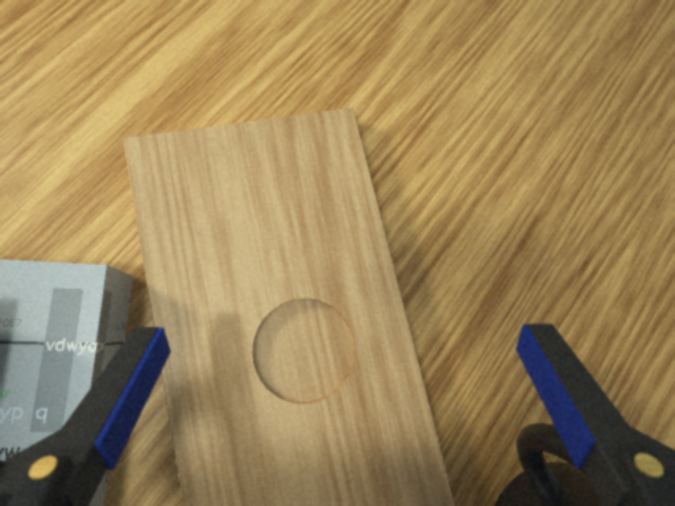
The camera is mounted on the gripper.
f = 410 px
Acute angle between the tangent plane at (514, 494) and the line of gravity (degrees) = 0
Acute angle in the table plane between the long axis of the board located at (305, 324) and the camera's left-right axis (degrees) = 77
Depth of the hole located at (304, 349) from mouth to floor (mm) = 4
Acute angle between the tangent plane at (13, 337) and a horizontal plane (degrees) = 0
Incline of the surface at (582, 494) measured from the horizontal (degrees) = 90
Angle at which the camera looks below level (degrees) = 76
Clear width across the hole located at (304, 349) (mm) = 44
